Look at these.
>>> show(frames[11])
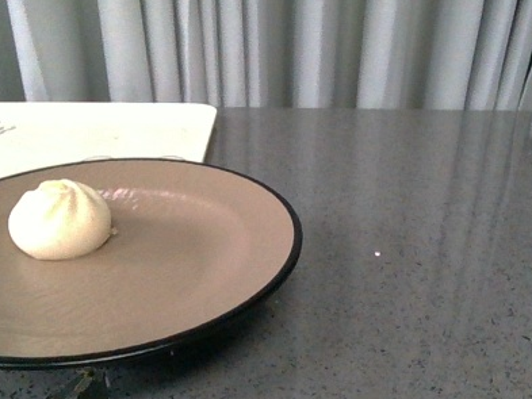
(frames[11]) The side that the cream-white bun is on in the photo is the left.
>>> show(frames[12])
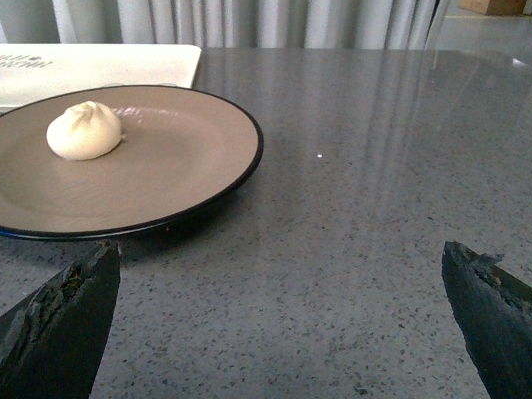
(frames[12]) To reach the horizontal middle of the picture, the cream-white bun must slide right.
